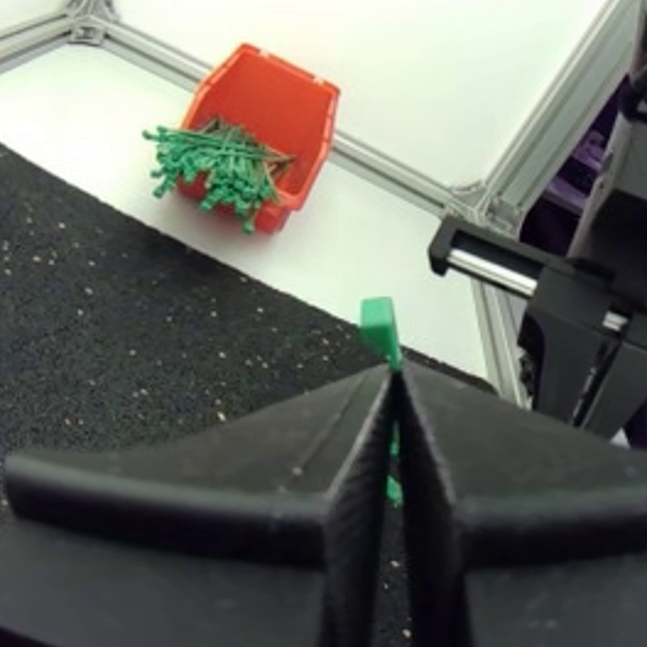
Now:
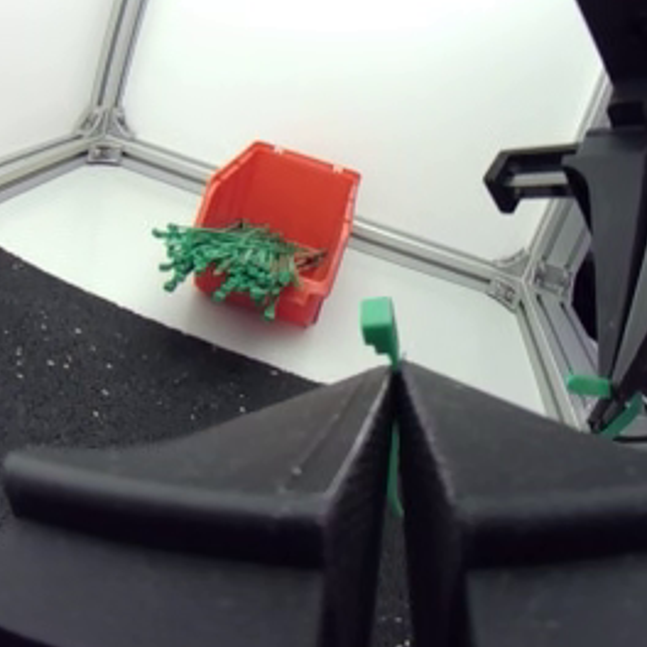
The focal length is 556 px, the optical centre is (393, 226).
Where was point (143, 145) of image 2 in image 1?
[126, 29]
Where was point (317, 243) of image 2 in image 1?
[288, 149]
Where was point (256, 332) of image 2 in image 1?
[227, 235]
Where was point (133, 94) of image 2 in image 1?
out of view
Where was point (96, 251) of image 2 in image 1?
[77, 140]
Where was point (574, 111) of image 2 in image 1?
[549, 71]
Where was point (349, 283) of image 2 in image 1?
[316, 194]
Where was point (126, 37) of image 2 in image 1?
out of view
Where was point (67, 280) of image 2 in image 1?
[49, 170]
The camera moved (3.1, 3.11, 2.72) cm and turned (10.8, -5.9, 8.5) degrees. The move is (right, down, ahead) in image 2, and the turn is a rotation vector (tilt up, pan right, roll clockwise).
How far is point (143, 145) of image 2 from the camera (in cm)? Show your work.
Match in image 1: (126, 29)
Lens distortion: too large to triangulate
Depth by eye ≈ 78.6 cm
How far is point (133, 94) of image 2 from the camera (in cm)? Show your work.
Match in image 1: out of view, so can't triangulate
Depth by eye ≈ 79.0 cm
